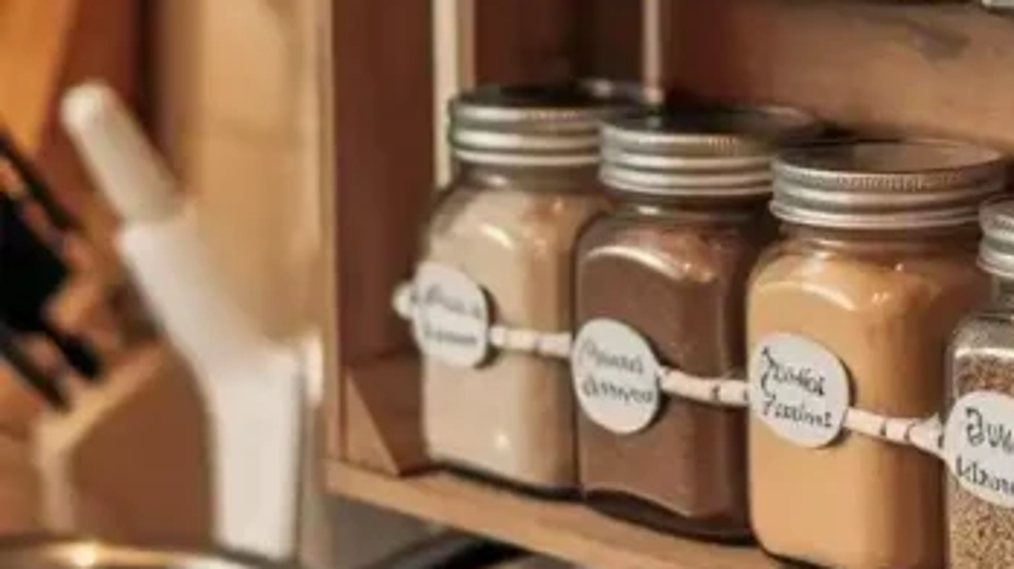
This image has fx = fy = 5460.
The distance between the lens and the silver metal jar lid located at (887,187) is 1.4 metres.
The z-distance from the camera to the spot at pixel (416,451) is 1.6 metres.
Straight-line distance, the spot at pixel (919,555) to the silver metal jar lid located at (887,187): 0.1 metres.
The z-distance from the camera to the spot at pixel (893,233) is 1.4 metres.
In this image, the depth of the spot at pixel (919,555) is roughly 1.4 metres.
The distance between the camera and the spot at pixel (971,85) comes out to 1.5 metres.
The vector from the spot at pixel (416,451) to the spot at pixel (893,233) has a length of 0.2 metres.
